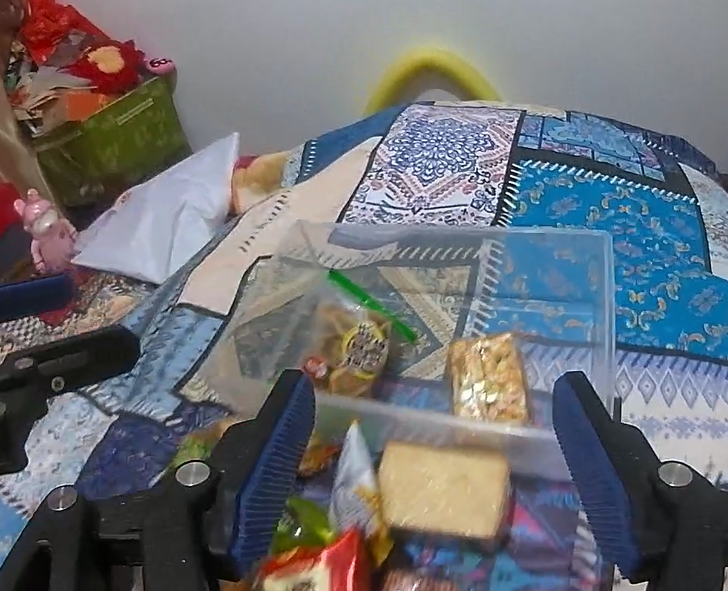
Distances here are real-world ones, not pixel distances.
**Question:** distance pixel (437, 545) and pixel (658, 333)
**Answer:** About 0.226 m, straight-line.

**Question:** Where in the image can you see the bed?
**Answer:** (675, 410)

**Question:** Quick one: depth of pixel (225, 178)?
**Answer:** Looks like 0.916 m.

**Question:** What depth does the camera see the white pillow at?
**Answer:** It's roughly 0.908 m from the lens.

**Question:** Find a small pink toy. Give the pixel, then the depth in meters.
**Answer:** (50, 226), 0.912 m

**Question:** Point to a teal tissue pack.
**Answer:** I can't see the teal tissue pack here.

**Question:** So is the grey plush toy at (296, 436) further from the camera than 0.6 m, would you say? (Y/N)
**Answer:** I don't see a grey plush toy.

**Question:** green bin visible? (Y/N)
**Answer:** Y

